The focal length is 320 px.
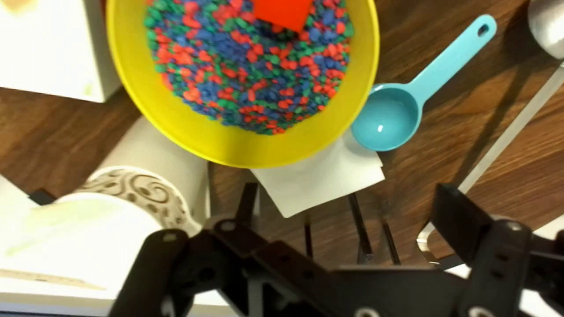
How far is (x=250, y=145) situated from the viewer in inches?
10.81

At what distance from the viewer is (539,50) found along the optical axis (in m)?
0.279

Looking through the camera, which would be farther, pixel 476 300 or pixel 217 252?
pixel 217 252

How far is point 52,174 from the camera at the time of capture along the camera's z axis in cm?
37.5

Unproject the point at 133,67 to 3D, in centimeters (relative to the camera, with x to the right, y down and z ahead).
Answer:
(-10.6, -6.5, 22.8)

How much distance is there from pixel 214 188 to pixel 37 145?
0.195 m

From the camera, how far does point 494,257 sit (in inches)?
3.60

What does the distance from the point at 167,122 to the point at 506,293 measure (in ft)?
0.759

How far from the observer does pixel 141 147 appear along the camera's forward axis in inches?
10.26

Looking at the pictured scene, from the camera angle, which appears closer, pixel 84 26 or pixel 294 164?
pixel 84 26

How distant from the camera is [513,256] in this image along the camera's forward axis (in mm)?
92

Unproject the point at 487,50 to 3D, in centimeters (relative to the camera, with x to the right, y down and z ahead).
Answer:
(17.7, -9.5, 28.0)

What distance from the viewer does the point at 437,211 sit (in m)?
0.155

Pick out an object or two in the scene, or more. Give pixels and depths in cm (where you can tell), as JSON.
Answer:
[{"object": "round yellow bowl", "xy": [211, 145], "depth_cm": 26.4}, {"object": "smooth blue plastic measuring spoon", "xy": [418, 90], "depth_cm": 26.5}, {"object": "red block", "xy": [287, 11]}]

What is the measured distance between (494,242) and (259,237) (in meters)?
0.073

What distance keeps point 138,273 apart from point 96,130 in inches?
11.73

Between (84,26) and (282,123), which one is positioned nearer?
(84,26)

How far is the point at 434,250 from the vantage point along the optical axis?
43.2 cm
